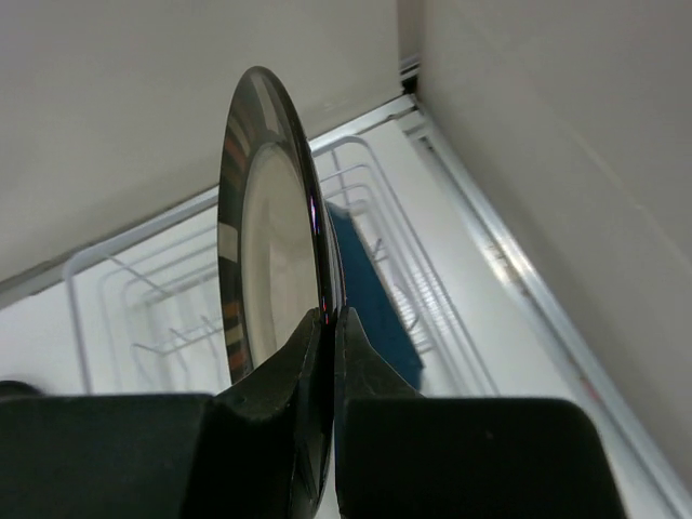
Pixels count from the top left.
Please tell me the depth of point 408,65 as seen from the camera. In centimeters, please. 52.3 centimeters
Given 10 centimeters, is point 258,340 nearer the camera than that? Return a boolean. false
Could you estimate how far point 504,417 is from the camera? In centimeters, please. 3.2 centimeters
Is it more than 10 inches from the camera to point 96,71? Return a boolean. true
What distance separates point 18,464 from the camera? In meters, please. 0.031 meters
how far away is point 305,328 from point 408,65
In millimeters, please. 487 millimeters
